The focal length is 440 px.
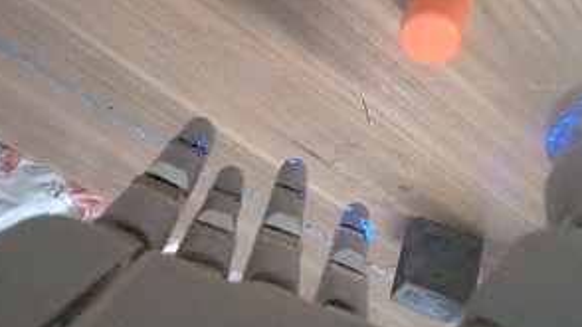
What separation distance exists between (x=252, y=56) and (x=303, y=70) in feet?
0.109

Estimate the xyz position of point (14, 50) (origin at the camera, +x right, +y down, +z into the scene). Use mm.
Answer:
(-225, -85, 378)

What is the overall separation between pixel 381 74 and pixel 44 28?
0.821 ft

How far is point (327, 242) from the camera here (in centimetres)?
46.0

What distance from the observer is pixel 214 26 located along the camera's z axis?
267 mm

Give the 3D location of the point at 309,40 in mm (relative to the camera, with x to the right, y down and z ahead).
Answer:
(11, -63, 248)

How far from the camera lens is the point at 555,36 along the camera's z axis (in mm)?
192

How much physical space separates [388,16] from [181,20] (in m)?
0.129

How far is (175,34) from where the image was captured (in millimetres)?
286

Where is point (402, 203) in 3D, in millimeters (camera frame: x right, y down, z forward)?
(89, 29, 347)

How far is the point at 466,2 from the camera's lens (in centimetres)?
18.7

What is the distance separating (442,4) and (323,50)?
83mm

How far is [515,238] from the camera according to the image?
1.074 ft

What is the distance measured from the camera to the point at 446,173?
0.971 ft

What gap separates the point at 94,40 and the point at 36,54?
0.080 metres

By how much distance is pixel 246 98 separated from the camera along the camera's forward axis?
1.024 ft

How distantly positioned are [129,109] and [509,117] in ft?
0.976

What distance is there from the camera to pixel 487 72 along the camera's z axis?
0.722 feet
